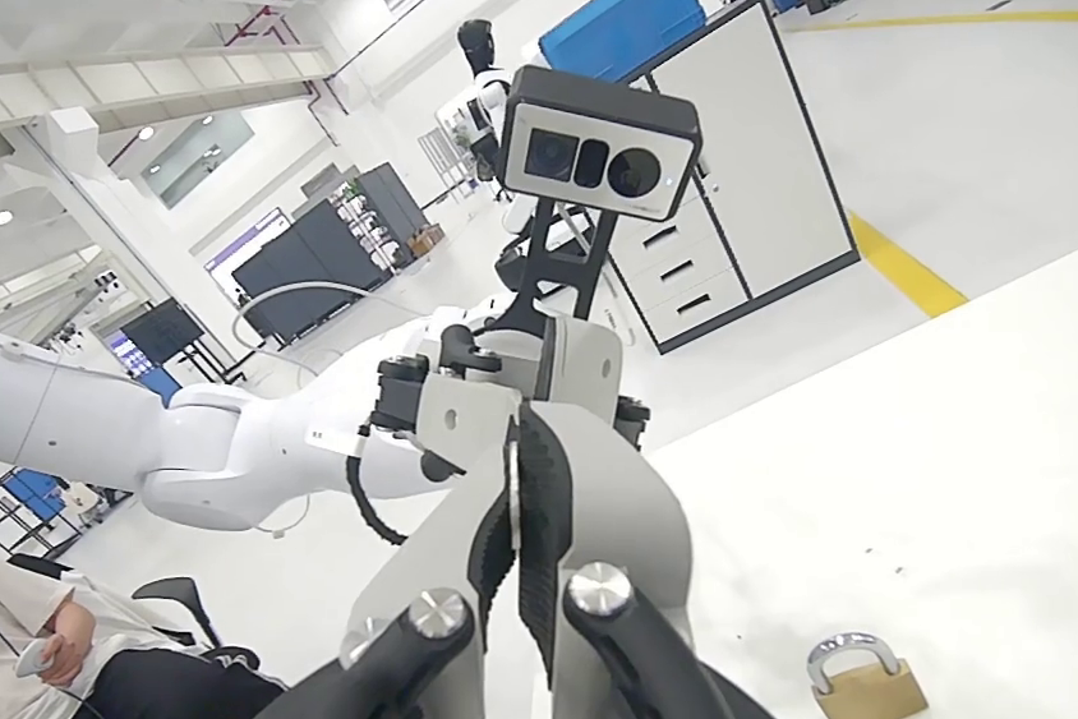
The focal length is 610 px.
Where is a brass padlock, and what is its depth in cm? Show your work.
Location: (874, 694)
Edges: (817, 703), (902, 661)
Span in the image = √((902 − 817)² + (703 − 661)²) = 95 px
Real span ≈ 4.4 cm
Depth = focal length × real span ÷ span in the image = 610 × 4.4 ÷ 95 = 28.3 cm
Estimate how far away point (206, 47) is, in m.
6.011
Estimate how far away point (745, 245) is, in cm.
218.6
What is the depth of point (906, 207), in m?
2.287
